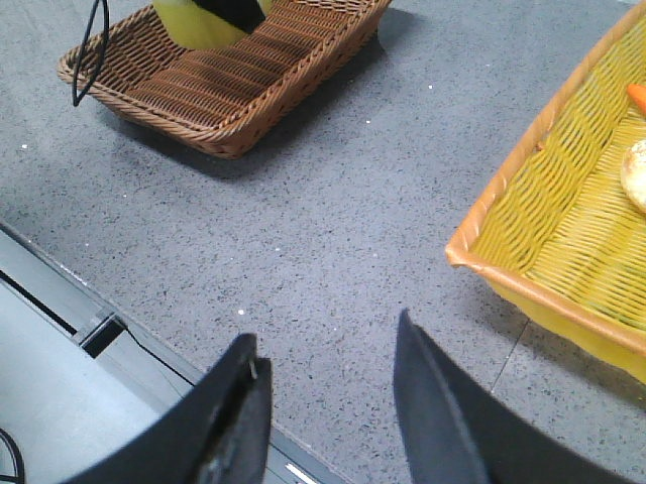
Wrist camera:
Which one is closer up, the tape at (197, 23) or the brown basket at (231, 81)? The tape
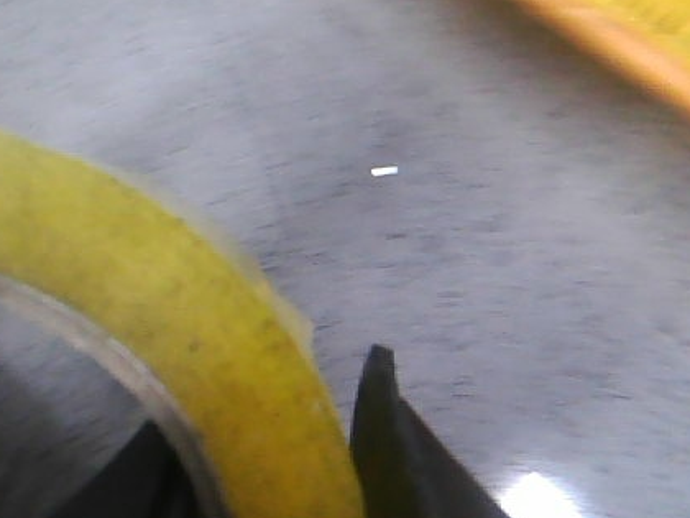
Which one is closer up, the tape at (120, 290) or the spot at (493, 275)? The tape at (120, 290)
